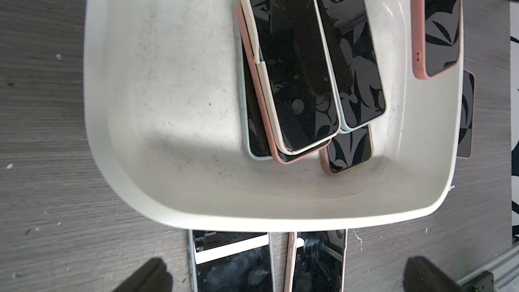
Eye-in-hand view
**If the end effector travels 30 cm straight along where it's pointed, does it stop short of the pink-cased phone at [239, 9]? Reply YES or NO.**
NO.

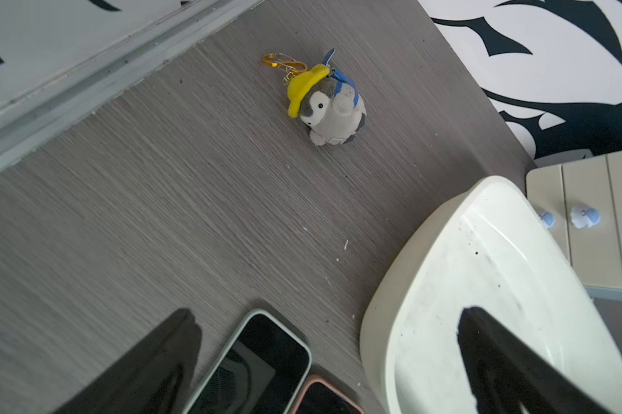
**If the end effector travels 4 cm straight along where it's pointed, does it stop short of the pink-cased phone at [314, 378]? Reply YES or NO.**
YES.

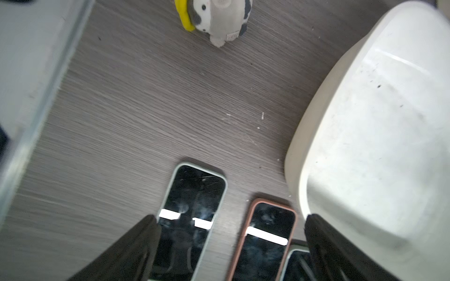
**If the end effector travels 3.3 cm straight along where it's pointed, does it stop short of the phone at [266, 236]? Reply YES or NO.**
YES.

